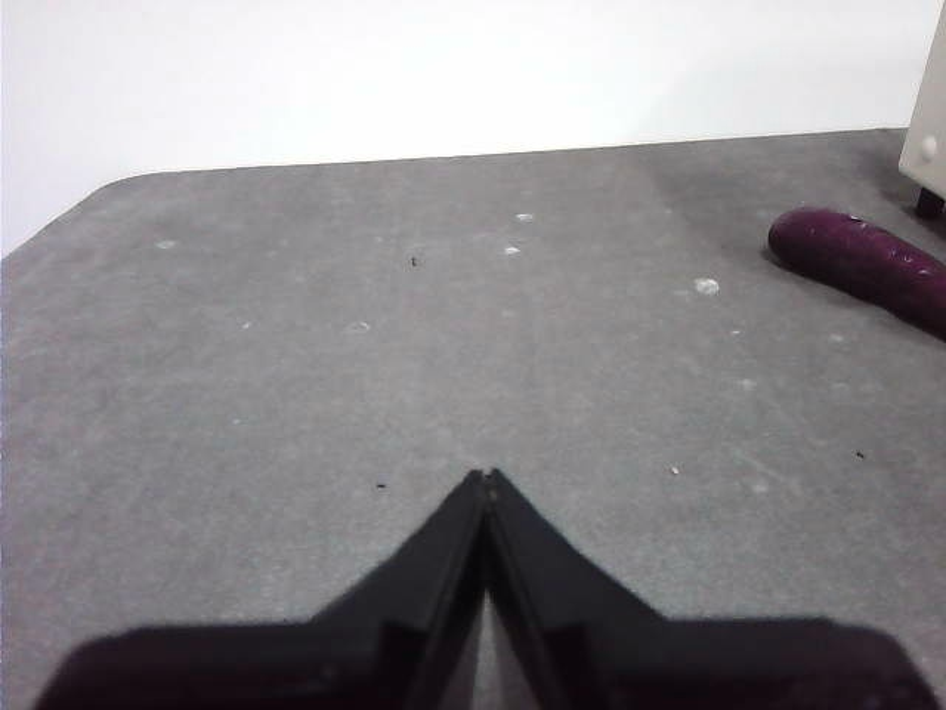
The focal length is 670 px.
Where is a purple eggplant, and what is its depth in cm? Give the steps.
Position in the image: (832, 247)
Edges: (853, 294), (882, 229)
Apparent size = √((882 - 853)² + (294 - 229)²) = 71 px
True size ≈ 4.2 cm
Distance from the camera = focal length × true size / apparent size = 670 × 4.2 / 71 = 39.6 cm
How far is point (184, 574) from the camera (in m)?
0.266
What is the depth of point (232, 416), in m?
0.351
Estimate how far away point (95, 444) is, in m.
0.337
